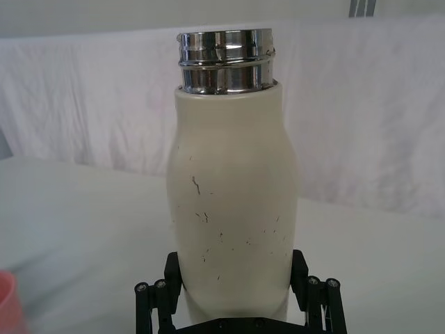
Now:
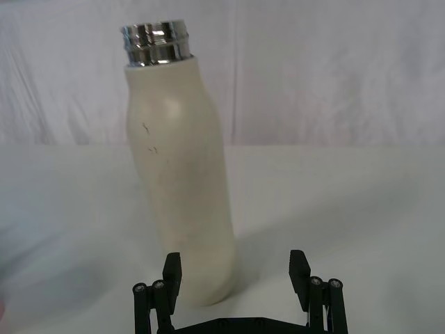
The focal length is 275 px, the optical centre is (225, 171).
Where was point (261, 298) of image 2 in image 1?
out of view
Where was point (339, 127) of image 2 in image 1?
[383, 191]
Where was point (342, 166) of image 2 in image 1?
[387, 238]
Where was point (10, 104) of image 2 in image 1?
[60, 120]
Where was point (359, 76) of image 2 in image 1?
[411, 144]
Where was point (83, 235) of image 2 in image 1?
[116, 276]
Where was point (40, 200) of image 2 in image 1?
[76, 226]
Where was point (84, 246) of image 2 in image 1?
[117, 290]
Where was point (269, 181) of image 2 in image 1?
[309, 244]
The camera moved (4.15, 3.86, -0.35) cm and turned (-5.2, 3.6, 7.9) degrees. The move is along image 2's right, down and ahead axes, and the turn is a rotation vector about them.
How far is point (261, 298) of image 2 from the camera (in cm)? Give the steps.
In image 1: out of view, so can't triangulate
Estimated depth ≈ 24.5 cm
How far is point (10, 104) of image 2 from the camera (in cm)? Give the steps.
In image 1: (60, 120)
Lens distortion: small
Without the rotation = (60, 120) rotated by (5.2, -3.6, -7.9) degrees = (25, 117)
Parallax in x = 25 - 10 = 15 px
Pixels from centre = 25 - 225 = -200 px
Depth = (focal length · move right - pixels from centre · move ahead) / parallax = (275 · 4.15 - (-200) · (-0.35)) / 15 = (1141.25 - 70) / 15 = 1071.25 / 15 = 71.4 cm
